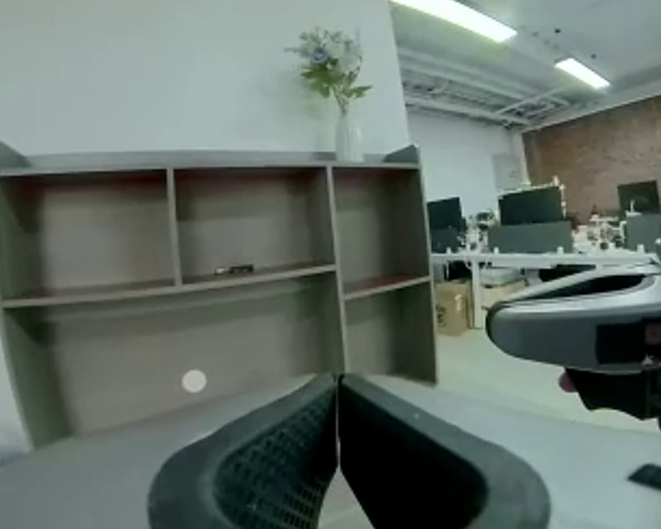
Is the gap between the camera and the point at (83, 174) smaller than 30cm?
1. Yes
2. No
2
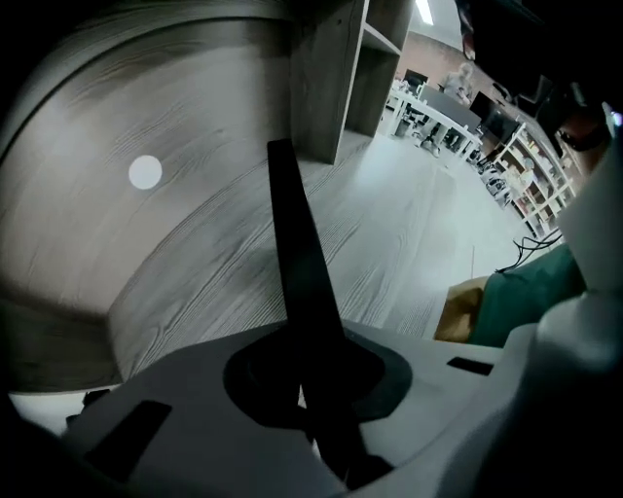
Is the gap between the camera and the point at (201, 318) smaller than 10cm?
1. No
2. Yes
1
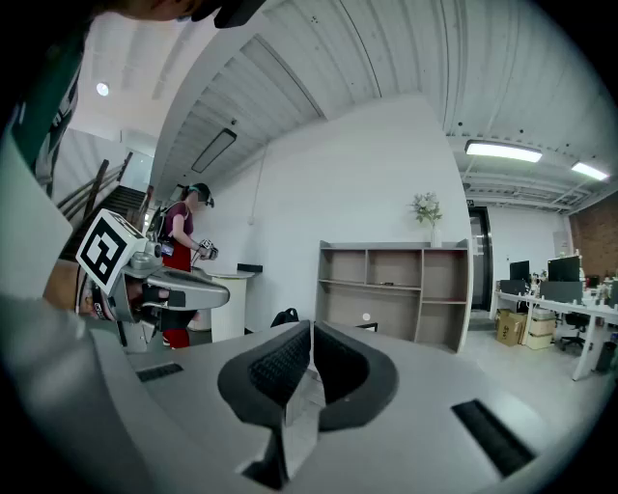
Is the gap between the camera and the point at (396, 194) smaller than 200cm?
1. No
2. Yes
2
